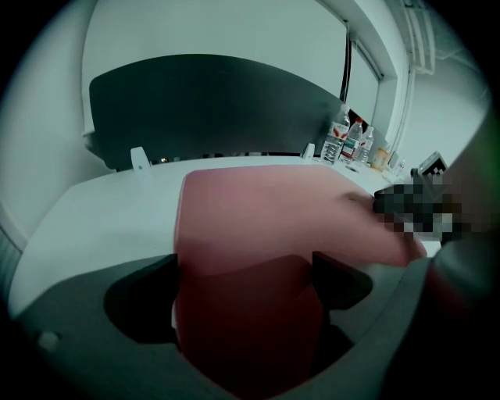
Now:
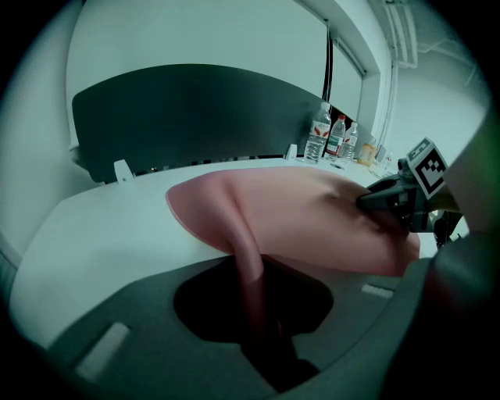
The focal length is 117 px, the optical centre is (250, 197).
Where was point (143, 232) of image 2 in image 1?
[158, 222]
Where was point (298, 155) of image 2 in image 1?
[314, 155]
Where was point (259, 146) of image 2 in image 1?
[277, 143]
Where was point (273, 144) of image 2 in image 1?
[291, 142]
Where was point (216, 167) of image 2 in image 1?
[232, 161]
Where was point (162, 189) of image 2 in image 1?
[176, 179]
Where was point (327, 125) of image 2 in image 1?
[346, 127]
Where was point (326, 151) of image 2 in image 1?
[341, 153]
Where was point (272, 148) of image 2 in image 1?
[289, 146]
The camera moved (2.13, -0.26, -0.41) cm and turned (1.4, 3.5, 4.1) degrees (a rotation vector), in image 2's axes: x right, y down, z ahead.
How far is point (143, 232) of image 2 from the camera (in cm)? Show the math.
Match in image 1: (158, 222)
Lens distortion: too large to triangulate
Depth: about 12.7 cm
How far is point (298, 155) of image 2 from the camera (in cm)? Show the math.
Match in image 1: (314, 155)
Lens distortion: too large to triangulate
Depth: about 45.1 cm
